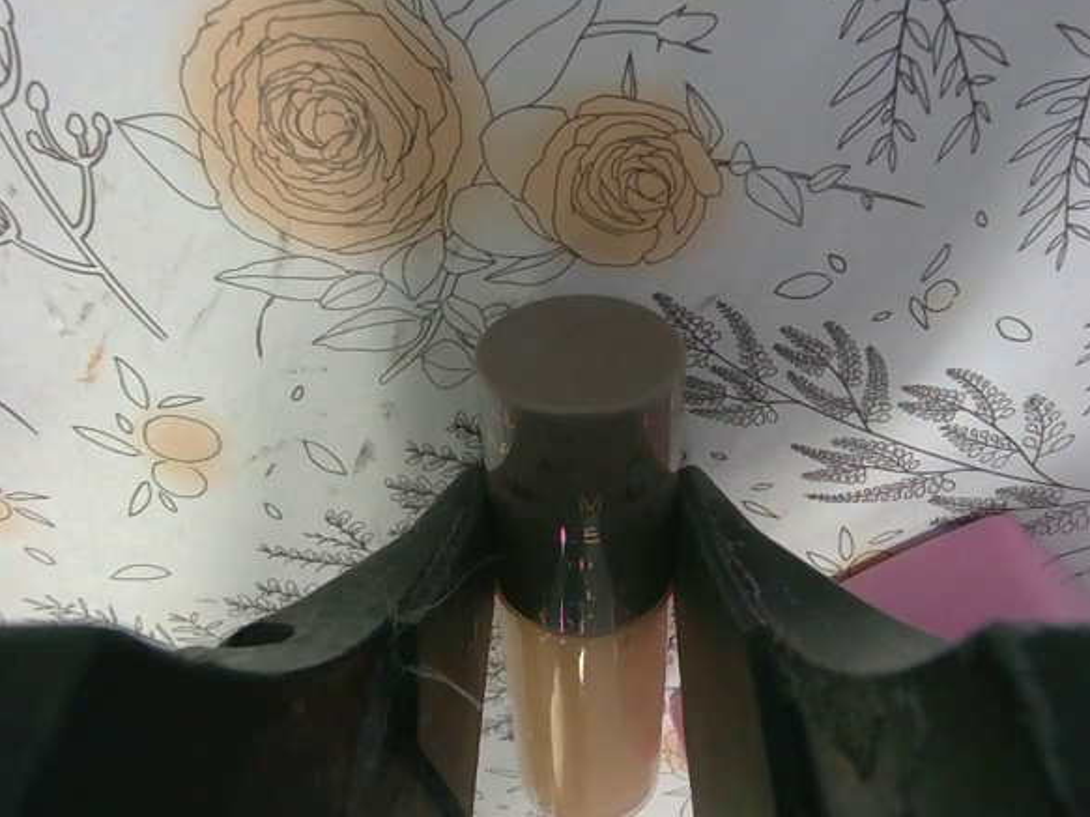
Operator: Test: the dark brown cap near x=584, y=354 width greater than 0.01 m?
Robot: Yes
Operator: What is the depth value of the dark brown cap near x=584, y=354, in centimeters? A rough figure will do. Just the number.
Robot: 11
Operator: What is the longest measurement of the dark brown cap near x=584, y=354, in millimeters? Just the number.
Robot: 53
